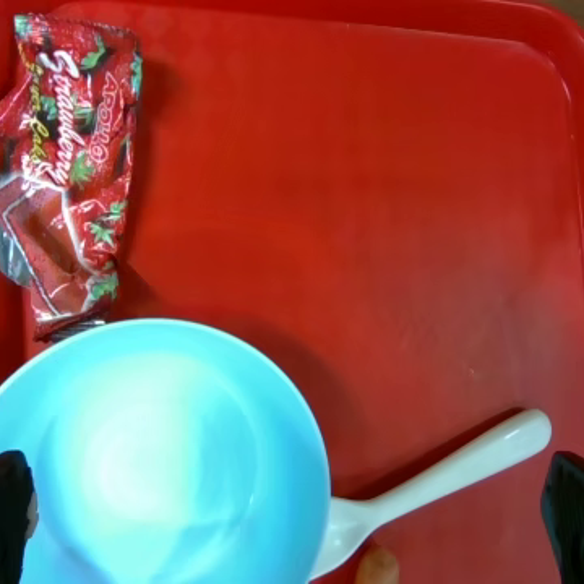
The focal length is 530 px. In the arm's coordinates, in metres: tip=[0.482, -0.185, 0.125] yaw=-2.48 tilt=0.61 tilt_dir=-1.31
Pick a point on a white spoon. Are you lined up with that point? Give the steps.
White spoon: pixel (513, 440)
Where the gripper would land if lowered straight down: (208, 403)
Gap right in the image ≈ 0.143 m
Gap up in the image ≈ -0.019 m
Image right, in the arm's axes = (cos(yaw), sin(yaw)) = (cos(-2.48), sin(-2.48)) = (-0.789, -0.614)
Image up, in the arm's axes = (-sin(yaw), cos(yaw)) = (0.614, -0.789)
Move = gap right · image right + gap up · image up = 0.143 · (-0.789, -0.614) + (-0.019) · (0.614, -0.789) = (-0.124, -0.073) m
Target = tip + move = (0.482, -0.185) + (-0.124, -0.073) = (0.358, -0.258) m
Distance to move = √((-0.124)² + (-0.073)²) = 0.144 m
Lined up (within 0.02 m)? 0.144 ≥ 0.02, so no
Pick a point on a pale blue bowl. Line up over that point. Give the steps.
Pale blue bowl: pixel (156, 419)
Where the gripper would land if lowered straight down: (208, 403)
Gap right in the image ≈ -0.020 m
Gap up in the image ≈ -0.006 m
Image right, in the arm's axes = (cos(yaw), sin(yaw)) = (cos(-2.48), sin(-2.48)) = (-0.789, -0.614)
Image up, in the arm's axes = (-sin(yaw), cos(yaw)) = (0.614, -0.789)
Move = gap right · image right + gap up · image up = -0.020 · (-0.789, -0.614) + (-0.006) · (0.614, -0.789) = (0.012, 0.017) m
Target = tip + move = (0.482, -0.185) + (0.012, 0.017) = (0.494, -0.168) m
Distance to move = √(0.012² + 0.017²) = 0.021 m
Lined up to begin with (within 0.02 m)? 0.021 ≥ 0.02, so no
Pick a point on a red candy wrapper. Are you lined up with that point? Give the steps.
Red candy wrapper: pixel (59, 124)
Where the gripper would land if lowered straight down: (208, 403)
Gap right in the image ≈ -0.061 m
Gap up in the image ≈ 0.107 m
Image right, in the arm's axes = (cos(yaw), sin(yaw)) = (cos(-2.48), sin(-2.48)) = (-0.789, -0.614)
Image up, in the arm's axes = (-sin(yaw), cos(yaw)) = (0.614, -0.789)
Move = gap right · image right + gap up · image up = -0.061 · (-0.789, -0.614) + 0.107 · (0.614, -0.789) = (0.114, -0.047) m
Target = tip + move = (0.482, -0.185) + (0.114, -0.047) = (0.596, -0.232) m
Distance to move = √(0.114² + (-0.047)²) = 0.123 m
Lined up (within 0.02 m)? 0.123 ≥ 0.02, so no
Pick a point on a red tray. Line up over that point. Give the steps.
Red tray: pixel (377, 195)
Where the gripper would land if lowered straight down: (208, 403)
Gap right in the image ≈ 0.077 m
Gap up in the image ≈ 0.095 m
Image right, in the arm's axes = (cos(yaw), sin(yaw)) = (cos(-2.48), sin(-2.48)) = (-0.789, -0.614)
Image up, in the arm's axes = (-sin(yaw), cos(yaw)) = (0.614, -0.789)
Move = gap right · image right + gap up · image up = 0.077 · (-0.789, -0.614) + 0.095 · (0.614, -0.789) = (-0.002, -0.122) m
Target = tip + move = (0.482, -0.185) + (-0.002, -0.122) = (0.480, -0.307) m
Distance to move = √((-0.002)² + (-0.122)²) = 0.122 m
Lined up to begin with (within 0.02 m)? 0.122 ≥ 0.02, so no
